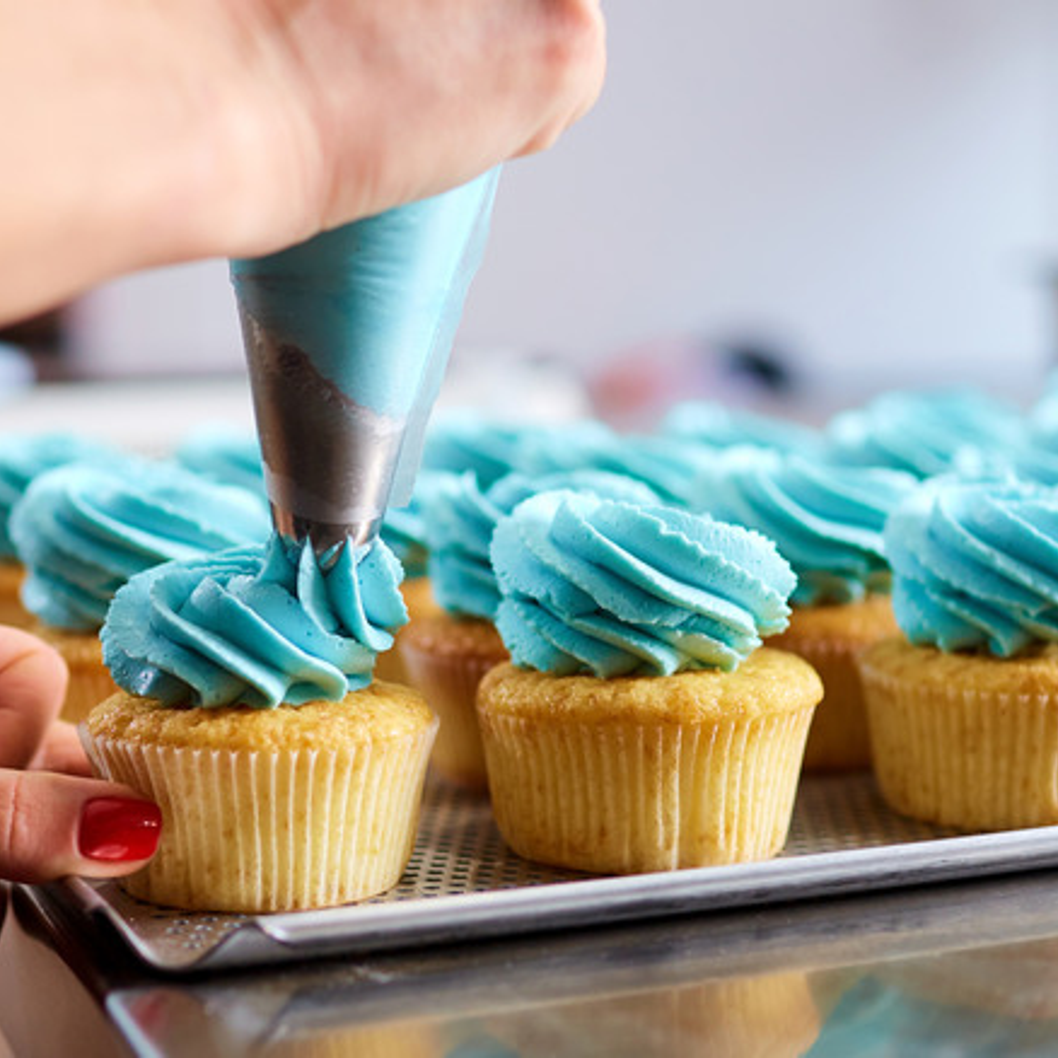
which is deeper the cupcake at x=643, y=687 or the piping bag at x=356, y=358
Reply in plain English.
I'd go with the cupcake.
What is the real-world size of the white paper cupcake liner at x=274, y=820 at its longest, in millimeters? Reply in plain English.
around 66 mm
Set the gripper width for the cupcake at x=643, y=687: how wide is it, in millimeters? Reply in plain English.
Best guess: 71 mm.
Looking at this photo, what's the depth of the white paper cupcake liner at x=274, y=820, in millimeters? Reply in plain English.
The camera is 542 mm from the white paper cupcake liner at x=274, y=820.
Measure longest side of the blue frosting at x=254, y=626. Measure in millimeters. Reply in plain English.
I'd guess 62 mm.
